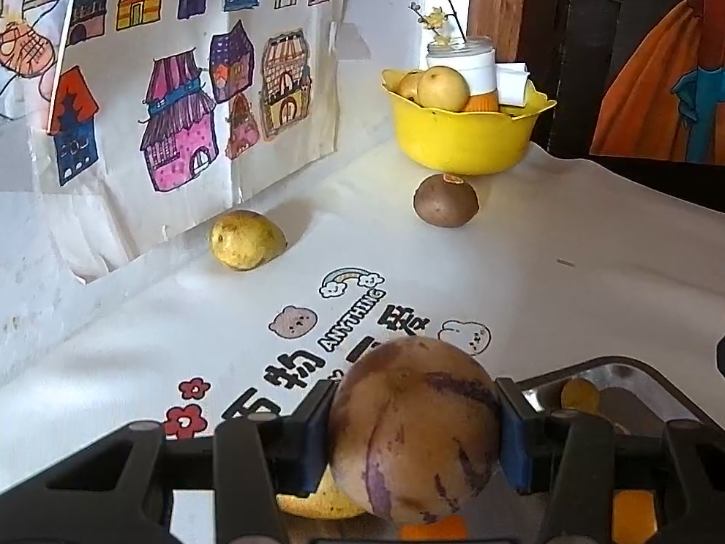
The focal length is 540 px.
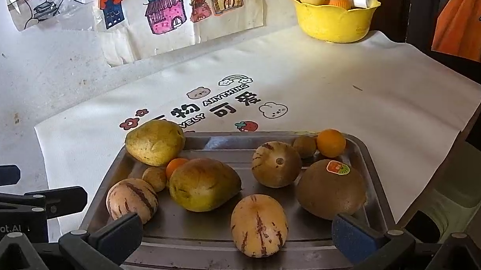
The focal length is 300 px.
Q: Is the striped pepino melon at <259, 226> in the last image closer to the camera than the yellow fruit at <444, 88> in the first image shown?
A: Yes.
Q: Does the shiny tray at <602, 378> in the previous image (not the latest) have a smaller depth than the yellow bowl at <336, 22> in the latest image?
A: Yes.
